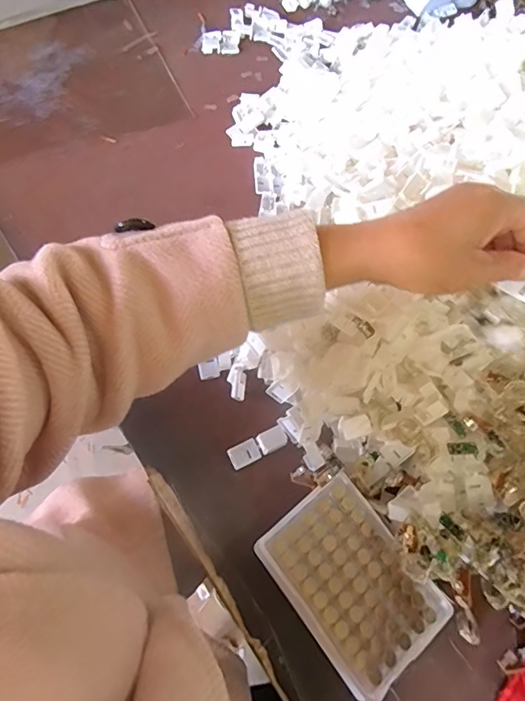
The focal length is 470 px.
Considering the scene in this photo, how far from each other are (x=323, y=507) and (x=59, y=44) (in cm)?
70.8

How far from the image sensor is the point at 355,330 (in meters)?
0.411

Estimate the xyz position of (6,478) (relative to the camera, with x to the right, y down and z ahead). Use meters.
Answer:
(-0.130, 0.064, 0.238)

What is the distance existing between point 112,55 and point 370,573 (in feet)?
2.360

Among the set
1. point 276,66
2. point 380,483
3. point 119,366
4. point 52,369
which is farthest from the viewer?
point 276,66

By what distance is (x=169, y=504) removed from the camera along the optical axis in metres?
0.426

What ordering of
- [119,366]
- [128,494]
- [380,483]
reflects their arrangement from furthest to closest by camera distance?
[128,494]
[380,483]
[119,366]

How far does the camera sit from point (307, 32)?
679mm

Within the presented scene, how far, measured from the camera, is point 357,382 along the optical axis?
0.412 meters

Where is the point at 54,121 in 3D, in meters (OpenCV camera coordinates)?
(-0.272, -0.298, 0.559)

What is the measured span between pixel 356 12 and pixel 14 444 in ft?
2.817

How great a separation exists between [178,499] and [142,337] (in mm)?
204

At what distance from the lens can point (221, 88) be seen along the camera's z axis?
0.635 m

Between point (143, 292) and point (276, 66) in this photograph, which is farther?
point (276, 66)

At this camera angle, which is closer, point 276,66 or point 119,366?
point 119,366

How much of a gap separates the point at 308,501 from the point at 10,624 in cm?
25.1

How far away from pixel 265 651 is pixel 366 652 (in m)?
0.080

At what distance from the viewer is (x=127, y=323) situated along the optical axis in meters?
0.271

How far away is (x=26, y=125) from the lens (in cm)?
55.6

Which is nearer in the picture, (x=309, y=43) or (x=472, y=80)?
(x=472, y=80)

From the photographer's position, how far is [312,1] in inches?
28.53

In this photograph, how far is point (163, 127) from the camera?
22.98 inches

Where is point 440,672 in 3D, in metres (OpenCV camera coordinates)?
(0.138, 0.248, 0.411)
